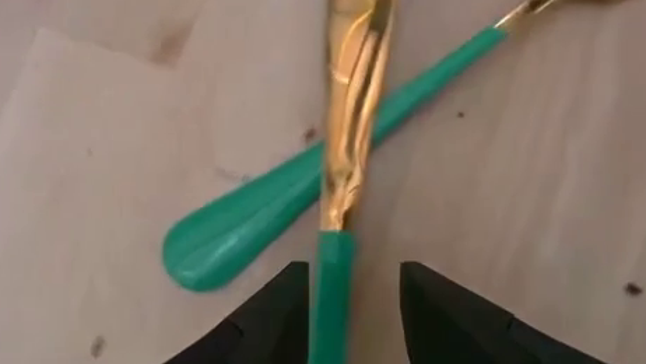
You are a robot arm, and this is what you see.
1. How should I move — left/right, up/down — so the gripper aims at the knife blade located at (x=360, y=76)?
A. right 0.001 m and up 0.047 m B. right 0.001 m and down 0.047 m
A
2. If we only count the gripper's forward direction, how far is the knife blade located at (x=360, y=76) from the fingertips?
A. 0.029 m B. 0.049 m
A
